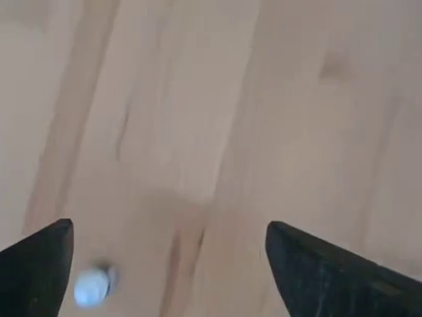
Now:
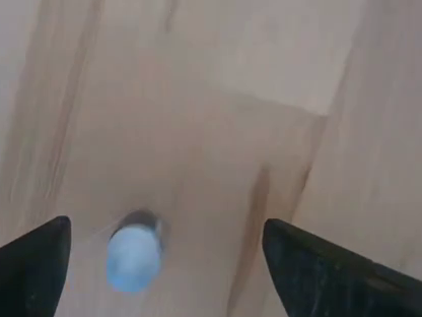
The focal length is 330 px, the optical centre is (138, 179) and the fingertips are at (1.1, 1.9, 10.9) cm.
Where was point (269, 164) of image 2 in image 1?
[180, 232]
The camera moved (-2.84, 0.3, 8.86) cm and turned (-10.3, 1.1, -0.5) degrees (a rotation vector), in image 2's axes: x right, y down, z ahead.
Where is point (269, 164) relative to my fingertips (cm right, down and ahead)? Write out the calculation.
In image 1: (180, 232)
Lens distortion: small
With the camera's turn undone = (180, 232) rotated by (10.3, -1.1, 0.5) degrees = (173, 173)
Disparity in x = 173 - 269 = -96 px
Pixels from centre = 173 - 138 = 35 px
Depth = (focal length * move right - pixels from centre * move ahead) / disparity = (330 * (-2.84) - 35 * 8.86) / (-96) = (-937.2 - 310.1) / (-96) = -1247.3 / (-96) = 13.0 cm
Right of the camera = (x - centre x) * depth / focal length = (269 - 138) * 13.0 / 330 = 5.2 cm
Down from the camera = (y - centre y) * depth / focal length = (164 - 179) * 13.0 / 330 = -0.6 cm
From the fingertips = (right, down, depth) - fingertips = (5.2, -0.6, 13.0) - (1.1, 1.9, 10.9) = (4.1, -2.5, 2.1) cm
Would closing now pinch that exact spot? no
